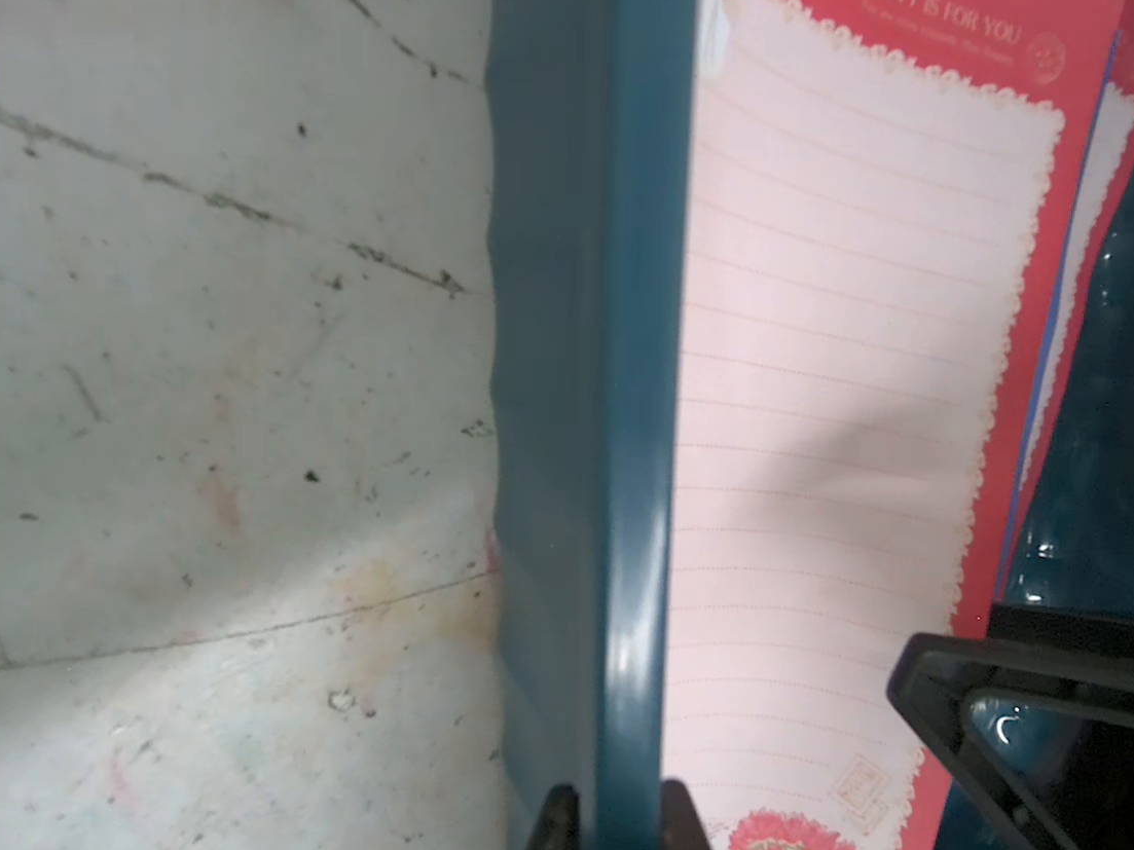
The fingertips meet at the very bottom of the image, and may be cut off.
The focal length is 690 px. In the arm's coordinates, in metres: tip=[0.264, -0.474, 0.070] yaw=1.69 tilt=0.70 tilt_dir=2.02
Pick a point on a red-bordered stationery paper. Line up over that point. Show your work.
Red-bordered stationery paper: pixel (902, 48)
Spot straight below the gripper: (451, 654)
Gap right in the image ≈ 0.091 m
Gap up in the image ≈ 0.107 m
Image right, in the arm's axes = (cos(yaw), sin(yaw)) = (cos(1.69), sin(1.69)) = (-0.119, 0.993)
Image up, in the arm's axes = (-sin(yaw), cos(yaw)) = (-0.993, -0.119)
Move = gap right · image right + gap up · image up = 0.091 · (-0.119, 0.993) + 0.107 · (-0.993, -0.119) = (-0.117, 0.078) m
New position = tip + move = (0.264, -0.474) + (-0.117, 0.078) = (0.147, -0.396) m
Distance to move = √((-0.117)² + 0.078²) = 0.141 m
Already lined up (within 0.02 m)? 0.141 ≥ 0.02, so no
